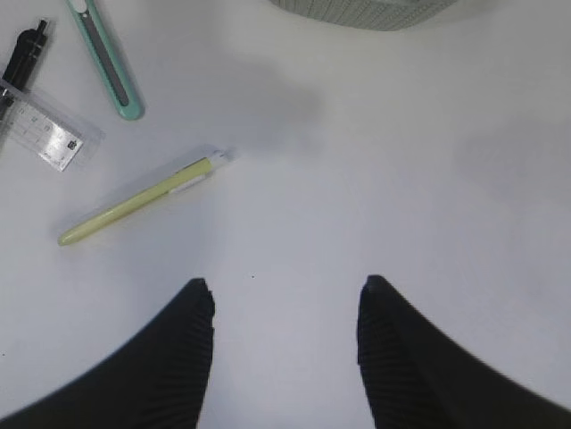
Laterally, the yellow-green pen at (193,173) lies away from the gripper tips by 6.0 centimetres left.
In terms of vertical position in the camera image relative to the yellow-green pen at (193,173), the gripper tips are further down.
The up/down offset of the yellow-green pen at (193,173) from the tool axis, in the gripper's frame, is 3.8 centimetres down.
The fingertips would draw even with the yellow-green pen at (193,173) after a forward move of 18.8 centimetres.
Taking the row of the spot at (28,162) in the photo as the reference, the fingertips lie below it.
